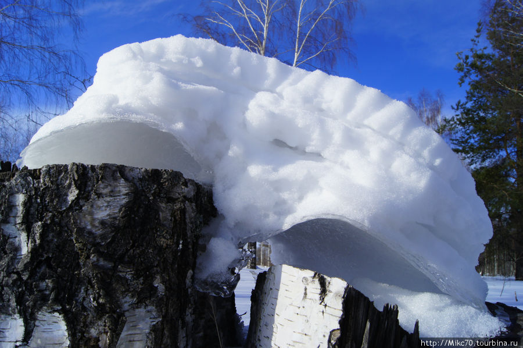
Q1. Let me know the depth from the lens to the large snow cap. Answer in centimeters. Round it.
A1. 61

